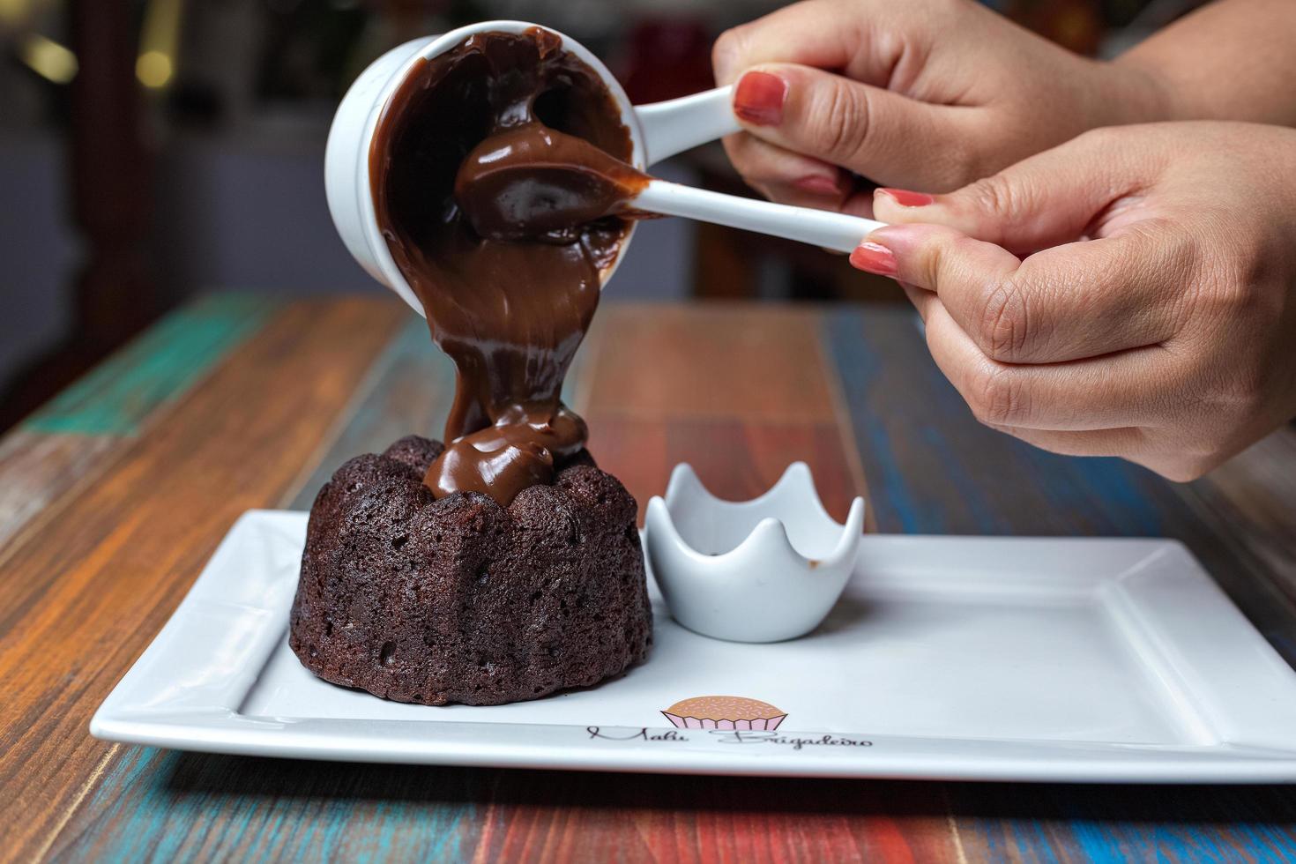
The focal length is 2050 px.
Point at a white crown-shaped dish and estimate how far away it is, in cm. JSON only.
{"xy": [750, 556], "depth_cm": 51.9}
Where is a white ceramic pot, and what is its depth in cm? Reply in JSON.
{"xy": [391, 75], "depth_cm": 49.6}
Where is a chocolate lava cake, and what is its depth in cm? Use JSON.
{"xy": [468, 583], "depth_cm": 49.1}
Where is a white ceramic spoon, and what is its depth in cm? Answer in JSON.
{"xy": [757, 217], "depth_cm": 50.7}
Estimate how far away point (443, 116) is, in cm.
51.9
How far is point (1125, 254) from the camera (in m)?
0.482
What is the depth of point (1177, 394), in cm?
49.8
